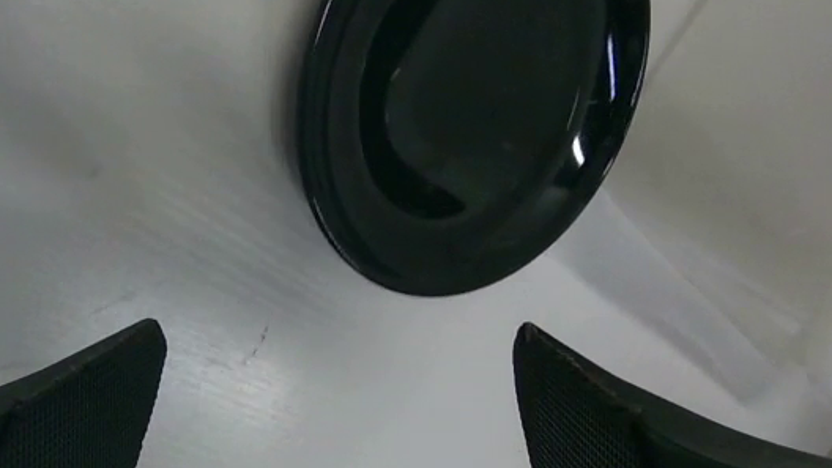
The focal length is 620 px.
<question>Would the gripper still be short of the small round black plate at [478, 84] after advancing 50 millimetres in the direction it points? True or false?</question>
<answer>True.</answer>
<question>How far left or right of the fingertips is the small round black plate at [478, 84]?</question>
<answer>Estimate: 45 millimetres right.</answer>
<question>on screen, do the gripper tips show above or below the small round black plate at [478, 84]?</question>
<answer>In the image, the gripper tips are below the small round black plate at [478, 84].</answer>
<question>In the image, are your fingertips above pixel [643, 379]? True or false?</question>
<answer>True.</answer>
